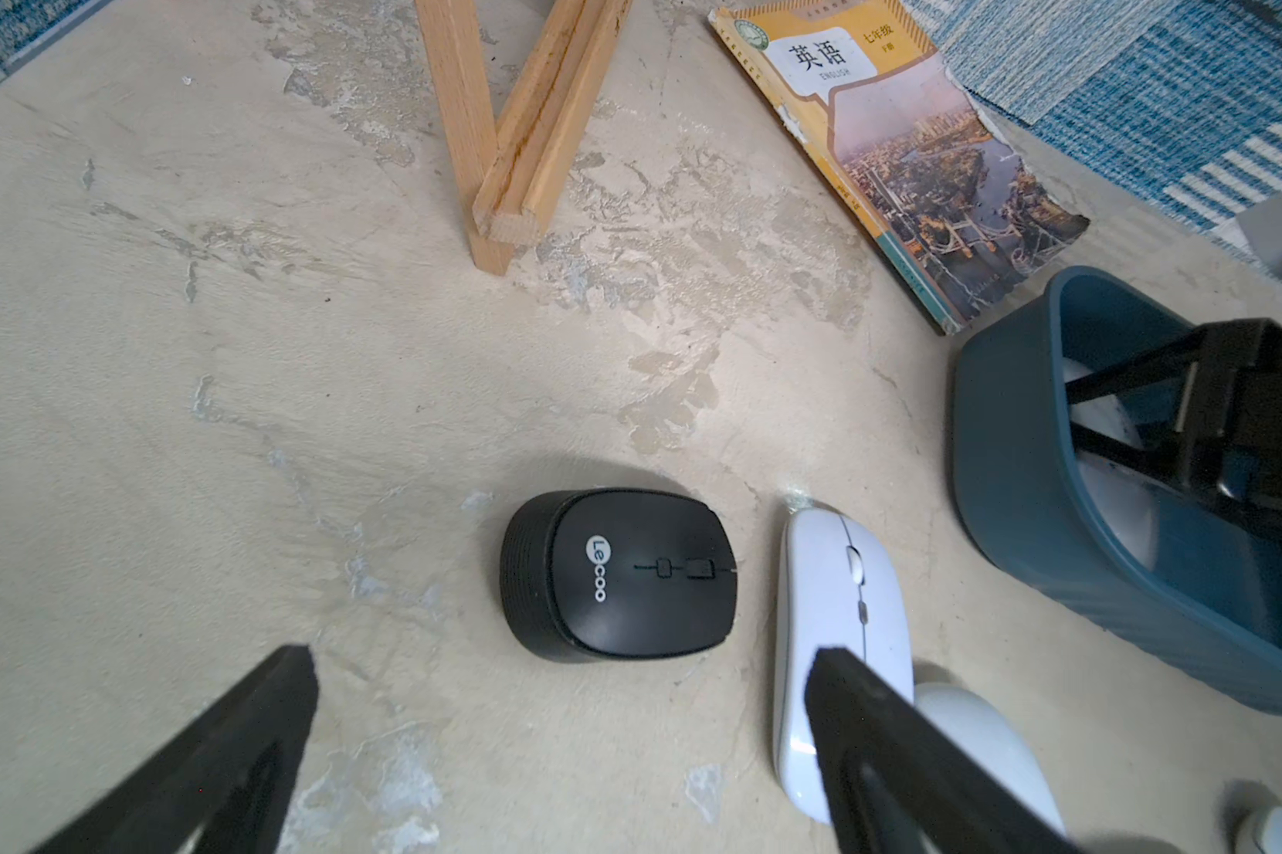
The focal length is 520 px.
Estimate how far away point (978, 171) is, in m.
0.375
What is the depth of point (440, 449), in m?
0.210
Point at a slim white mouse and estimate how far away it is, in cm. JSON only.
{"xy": [841, 604], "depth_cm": 20.8}
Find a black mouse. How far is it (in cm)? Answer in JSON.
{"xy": [615, 562], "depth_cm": 18.3}
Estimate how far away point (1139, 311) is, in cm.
27.5
